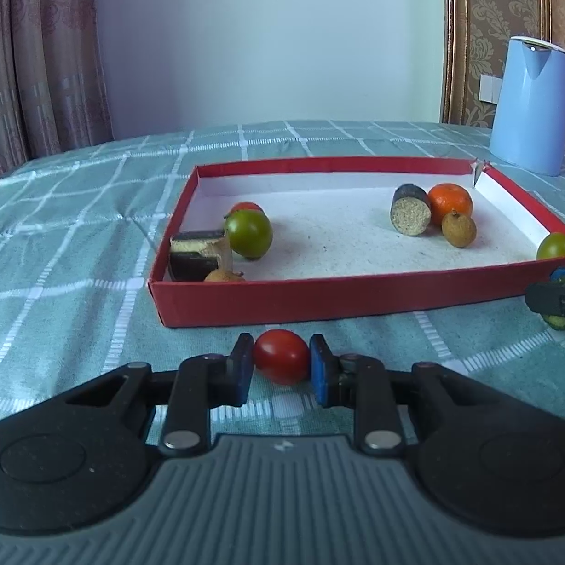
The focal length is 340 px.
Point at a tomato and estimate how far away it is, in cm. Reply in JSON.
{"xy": [281, 354], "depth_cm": 13.9}
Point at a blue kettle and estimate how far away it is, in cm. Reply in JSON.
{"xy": [531, 117], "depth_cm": 41.9}
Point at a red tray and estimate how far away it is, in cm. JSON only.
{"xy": [337, 258], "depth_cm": 24.3}
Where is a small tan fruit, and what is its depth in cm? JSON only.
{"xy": [459, 229], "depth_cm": 24.4}
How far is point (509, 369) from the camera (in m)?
0.152
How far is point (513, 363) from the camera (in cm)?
15.5
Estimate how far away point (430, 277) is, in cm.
18.0
